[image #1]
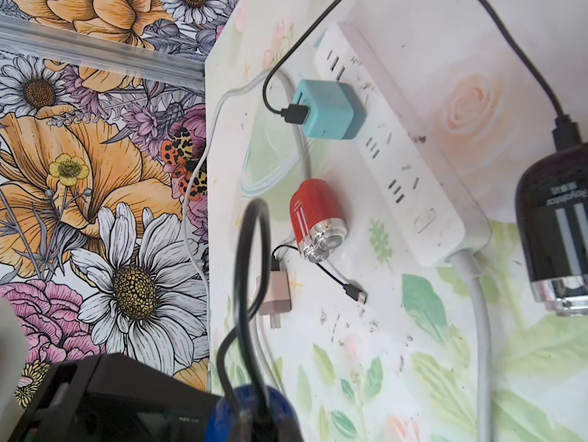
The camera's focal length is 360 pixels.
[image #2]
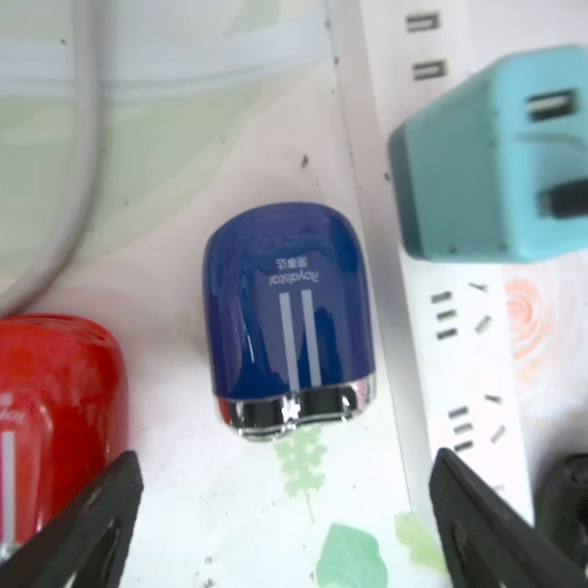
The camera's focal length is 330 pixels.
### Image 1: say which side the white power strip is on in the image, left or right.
right

